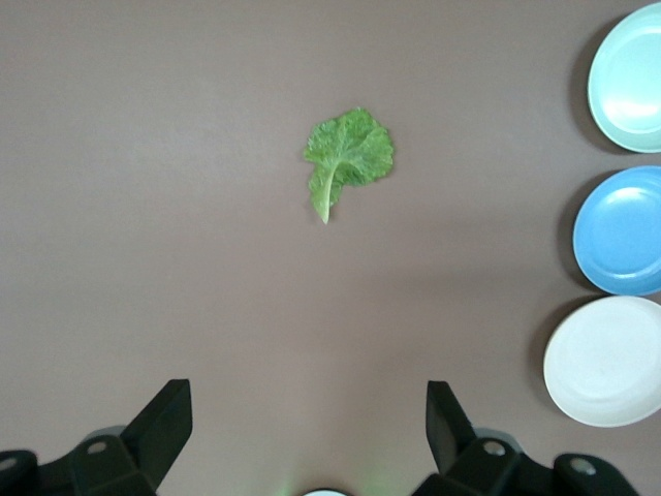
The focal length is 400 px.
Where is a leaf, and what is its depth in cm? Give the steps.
Pixel: (349, 150)
Edges: (307, 185), (381, 126)
Size in pixels = √((381 - 307)² + (185 - 126)²) = 95 px
Actual size ≈ 14.0 cm
Distance from the camera = focal length · actual size / size in pixels = 400 · 14.0 / 95 = 58.9 cm
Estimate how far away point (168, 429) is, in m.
0.13
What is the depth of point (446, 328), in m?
0.66
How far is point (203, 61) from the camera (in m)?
0.59
